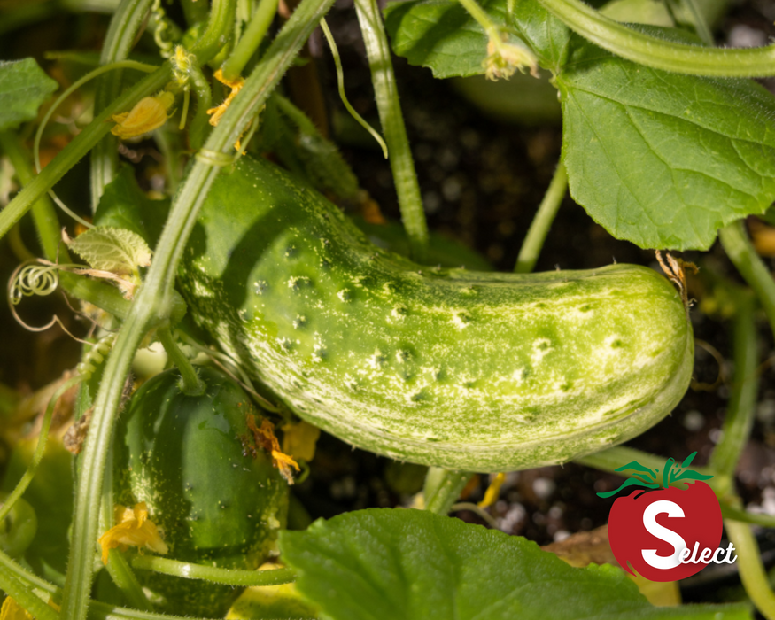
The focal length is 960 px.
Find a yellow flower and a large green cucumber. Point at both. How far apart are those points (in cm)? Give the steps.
Yellow flower: at (132, 531), depth ≈ 22.0 cm
Large green cucumber: at (430, 334), depth ≈ 22.0 cm
Offset across the image ≈ 8.2 cm
Depth offset = 22.0 − 22.0 = 0.0 cm
Straight-line distance = √(offset across the image² + depth offset²) = √(8.2² + 0.0²) = 8.2 cm
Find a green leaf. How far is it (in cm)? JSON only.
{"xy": [112, 250], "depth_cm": 21.6}
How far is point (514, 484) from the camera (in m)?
0.32
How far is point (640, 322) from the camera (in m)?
0.21
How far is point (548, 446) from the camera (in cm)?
22.8
